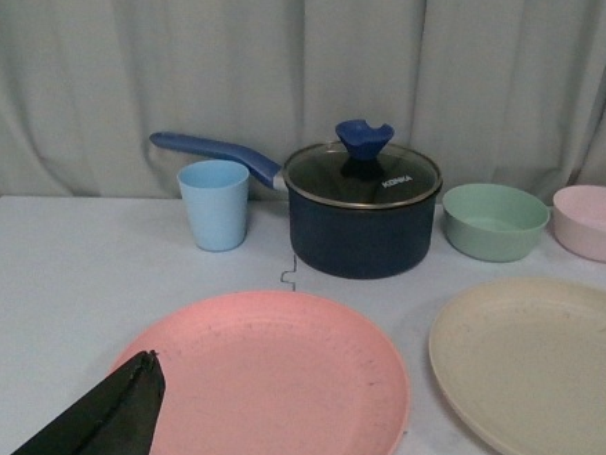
**Could you check which is nearer to the camera, pixel <308, 80> or the pink plate at <265, 403>?**
the pink plate at <265, 403>

**Could you check which is nearer to the camera, the beige plate at <574, 376> or pixel <322, 267>?**
the beige plate at <574, 376>

**Could you check which is nearer to the camera, pixel <387, 299> or pixel <202, 429>?**
pixel <202, 429>

**Could you check which is nearer to the camera, pixel <399, 372> or pixel <417, 230>?**
pixel <399, 372>

**camera to pixel <599, 303> distance pls**
50 cm

**I want to know how far the beige plate at <574, 376> is from the pink plate at <265, 403>.**
25 cm

